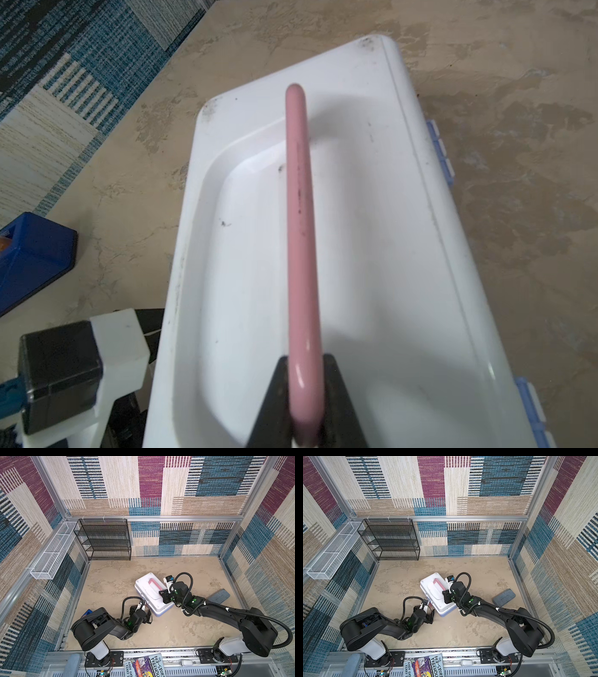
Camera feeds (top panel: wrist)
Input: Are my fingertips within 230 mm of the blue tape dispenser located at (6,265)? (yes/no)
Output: No.
